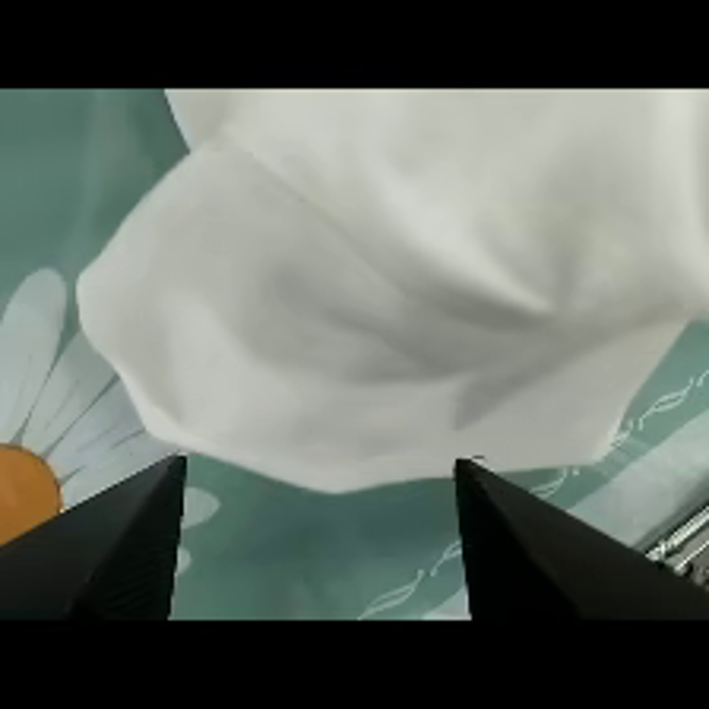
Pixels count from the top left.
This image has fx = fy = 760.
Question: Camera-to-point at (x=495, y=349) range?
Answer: approx. 25.5 cm

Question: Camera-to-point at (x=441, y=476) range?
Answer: approx. 26.7 cm

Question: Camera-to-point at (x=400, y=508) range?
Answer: approx. 26.3 cm

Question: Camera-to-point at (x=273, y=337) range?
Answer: approx. 21.4 cm

